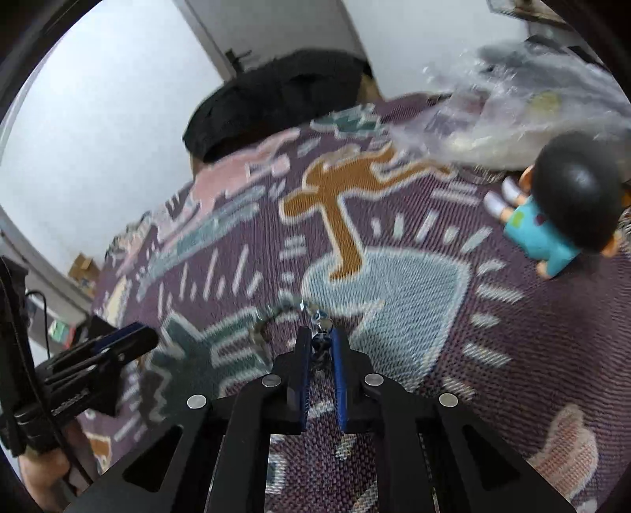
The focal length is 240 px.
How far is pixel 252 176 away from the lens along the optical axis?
1.103 feet

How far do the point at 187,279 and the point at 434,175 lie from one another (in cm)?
27.5

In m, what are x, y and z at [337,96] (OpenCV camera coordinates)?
(0.038, -0.369, 0.417)

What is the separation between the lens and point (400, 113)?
285mm

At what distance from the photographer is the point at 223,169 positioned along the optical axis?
14.14 inches

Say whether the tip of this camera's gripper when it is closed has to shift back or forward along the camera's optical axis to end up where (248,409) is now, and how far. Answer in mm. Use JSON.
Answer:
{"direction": "back", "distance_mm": 65}

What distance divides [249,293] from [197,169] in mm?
490

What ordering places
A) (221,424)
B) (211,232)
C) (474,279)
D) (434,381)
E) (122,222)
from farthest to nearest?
1. (122,222)
2. (211,232)
3. (474,279)
4. (434,381)
5. (221,424)

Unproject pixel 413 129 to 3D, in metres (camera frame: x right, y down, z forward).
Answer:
(0.094, -0.141, 0.198)

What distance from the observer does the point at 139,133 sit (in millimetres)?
1093

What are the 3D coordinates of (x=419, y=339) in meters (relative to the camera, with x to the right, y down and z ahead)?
(0.055, 0.037, 0.121)

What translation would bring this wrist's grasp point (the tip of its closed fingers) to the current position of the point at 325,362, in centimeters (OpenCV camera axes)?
(0.3, 1.5, 0.2)

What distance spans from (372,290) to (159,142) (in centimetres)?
175.9

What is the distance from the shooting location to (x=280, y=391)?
0.078m

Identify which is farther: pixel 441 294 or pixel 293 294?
pixel 293 294

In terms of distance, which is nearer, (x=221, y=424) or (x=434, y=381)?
(x=221, y=424)

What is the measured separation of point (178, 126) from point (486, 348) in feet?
5.790

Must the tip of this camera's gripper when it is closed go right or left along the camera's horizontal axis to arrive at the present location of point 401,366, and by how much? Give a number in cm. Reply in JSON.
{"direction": "right", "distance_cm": 4.2}

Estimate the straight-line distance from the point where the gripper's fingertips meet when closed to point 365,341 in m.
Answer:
0.026

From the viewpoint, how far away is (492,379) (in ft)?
0.297

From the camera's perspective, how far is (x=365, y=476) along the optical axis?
85 millimetres

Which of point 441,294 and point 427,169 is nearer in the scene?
point 441,294

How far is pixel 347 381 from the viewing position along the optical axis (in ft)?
0.267

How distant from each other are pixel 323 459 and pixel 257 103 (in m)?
0.630

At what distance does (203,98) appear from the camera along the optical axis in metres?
1.096

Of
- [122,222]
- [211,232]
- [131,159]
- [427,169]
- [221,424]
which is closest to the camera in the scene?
[221,424]

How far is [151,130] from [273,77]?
4.271ft
